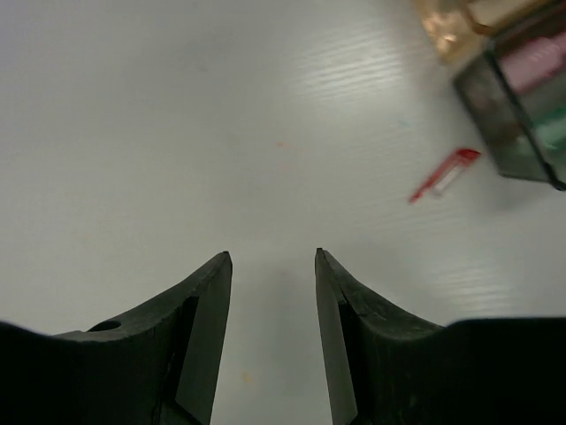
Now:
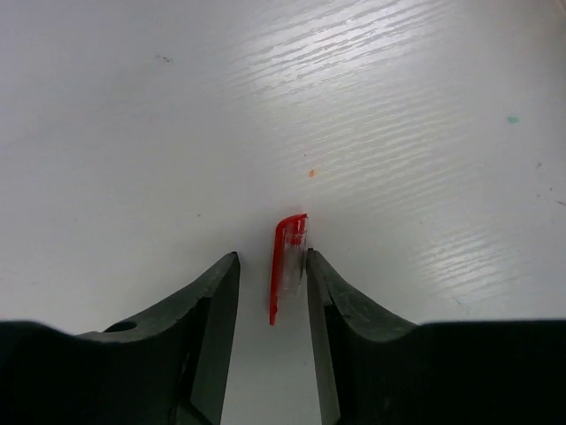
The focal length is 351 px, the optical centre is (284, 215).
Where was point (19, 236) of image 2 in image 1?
[121, 163]
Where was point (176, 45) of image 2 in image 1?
[225, 65]
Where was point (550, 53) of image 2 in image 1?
[439, 93]
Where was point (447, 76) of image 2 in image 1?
[377, 99]
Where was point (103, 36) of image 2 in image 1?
[186, 56]
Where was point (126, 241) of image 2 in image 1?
[180, 173]
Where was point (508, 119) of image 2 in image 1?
[412, 129]
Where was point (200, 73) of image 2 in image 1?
[236, 82]
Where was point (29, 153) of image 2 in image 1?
[135, 116]
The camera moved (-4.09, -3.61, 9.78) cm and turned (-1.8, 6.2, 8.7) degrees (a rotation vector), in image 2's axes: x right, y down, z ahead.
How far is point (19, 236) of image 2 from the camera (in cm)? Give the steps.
Same point in image 1: (121, 163)
Lens distortion: small
With the camera's turn undone = (121, 163) rotated by (1.8, -6.2, -8.7) degrees = (64, 178)
Disparity in y = 178 − 236 = -58 px
Pixels from centre = 178 − 215 = -37 px
Depth = (focal length × move down − pixels from centre × move ahead) ÷ disparity = (351 × (-3.61) − (-37) × 9.78) ÷ (-58) = (-1267.11 − (-361.86)) ÷ (-58) = -905.25 ÷ (-58) = 15.6 cm
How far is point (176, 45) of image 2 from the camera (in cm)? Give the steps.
Same point in image 1: (225, 65)
Lens distortion: small
With the camera's turn undone = (225, 65) rotated by (1.8, -6.2, -8.7) degrees = (160, 61)
Disparity in x = 160 − 176 = -16 px
Pixels from centre = 160 − 284 = -124 px
Depth = (focal length × move right − pixels from centre × move ahead) ÷ disparity = (351 × (-4.09) − (-124) × 9.78) ÷ (-16) = (-1435.59 − (-1212.72)) ÷ (-16) = -222.87 ÷ (-16) = 13.9 cm
